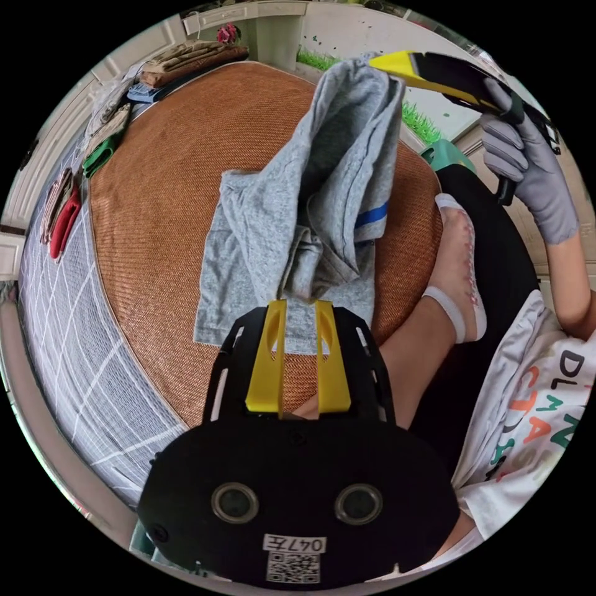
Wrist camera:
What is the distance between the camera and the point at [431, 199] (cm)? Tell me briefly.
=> Relative to the camera, the point at [431, 199] sits at a depth of 29.9 centimetres.
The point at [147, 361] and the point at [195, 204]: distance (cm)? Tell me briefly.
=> The distance from the point at [147, 361] to the point at [195, 204] is 37.4 centimetres.
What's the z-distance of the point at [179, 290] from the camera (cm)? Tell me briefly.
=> The point at [179, 290] appears at a camera distance of 30.7 centimetres.
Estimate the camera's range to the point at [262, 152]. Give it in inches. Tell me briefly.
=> From where the picture was taken, the point at [262, 152] is about 11.7 inches away.
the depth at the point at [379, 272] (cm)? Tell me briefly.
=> The z-distance from the camera to the point at [379, 272] is 30.7 centimetres.
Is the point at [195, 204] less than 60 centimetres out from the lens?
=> Yes
